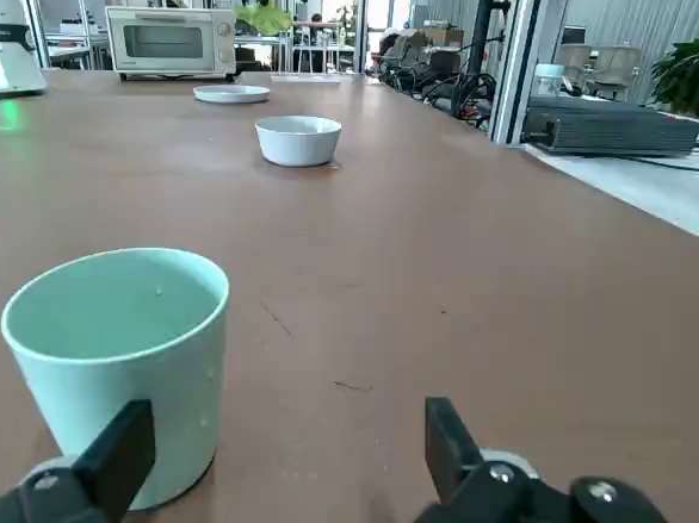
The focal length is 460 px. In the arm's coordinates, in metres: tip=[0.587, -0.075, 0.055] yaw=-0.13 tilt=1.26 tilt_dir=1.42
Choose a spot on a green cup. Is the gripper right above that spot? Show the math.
Green cup: at (111, 329)
Going straight down, the gripper lands at: (291, 513)
Gap right in the image ≈ -0.081 m
Gap up in the image ≈ 0.046 m
Image right, in the arm's axes = (cos(yaw), sin(yaw)) = (cos(-0.13), sin(-0.13)) = (0.992, -0.130)
Image up, in the arm's axes = (-sin(yaw), cos(yaw)) = (0.130, 0.992)
Move = gap right · image right + gap up · image up = -0.081 · (0.992, -0.130) + 0.046 · (0.130, 0.992) = (-0.074, 0.056) m
Target = tip + move = (0.587, -0.075) + (-0.074, 0.056) = (0.513, -0.019) m
Distance to move = √((-0.074)² + 0.056²) = 0.093 m
Lined up (within 0.02 m)? 0.093 ≥ 0.02, so no
